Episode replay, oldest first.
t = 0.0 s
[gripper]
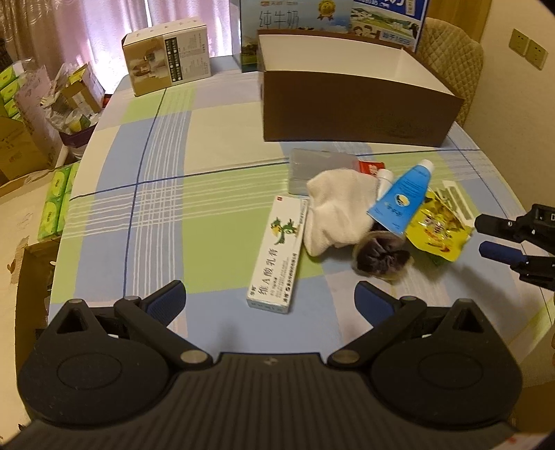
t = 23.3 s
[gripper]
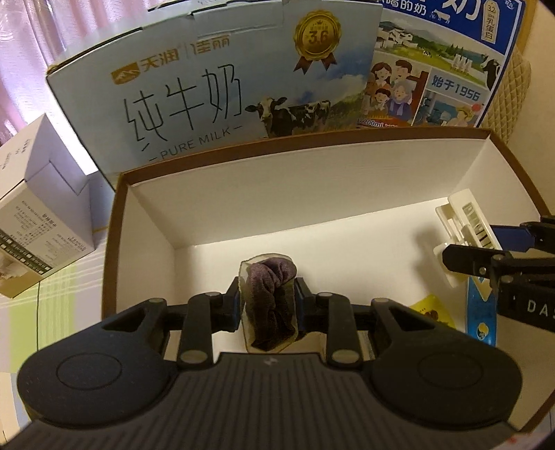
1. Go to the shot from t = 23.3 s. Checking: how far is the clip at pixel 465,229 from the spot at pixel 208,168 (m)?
0.188 m.
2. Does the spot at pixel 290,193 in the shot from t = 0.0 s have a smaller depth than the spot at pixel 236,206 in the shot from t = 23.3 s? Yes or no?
No.
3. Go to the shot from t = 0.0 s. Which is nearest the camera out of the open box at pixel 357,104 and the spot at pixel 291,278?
The spot at pixel 291,278.
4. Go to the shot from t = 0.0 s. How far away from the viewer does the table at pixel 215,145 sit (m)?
0.380 m.
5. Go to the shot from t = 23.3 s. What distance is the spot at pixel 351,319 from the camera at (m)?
0.079 m.
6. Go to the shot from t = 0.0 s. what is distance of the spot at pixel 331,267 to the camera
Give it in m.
0.272 m.
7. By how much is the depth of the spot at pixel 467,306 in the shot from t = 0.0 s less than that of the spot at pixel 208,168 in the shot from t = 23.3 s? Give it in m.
0.097 m.
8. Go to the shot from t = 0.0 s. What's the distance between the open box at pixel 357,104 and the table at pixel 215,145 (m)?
0.222 m.
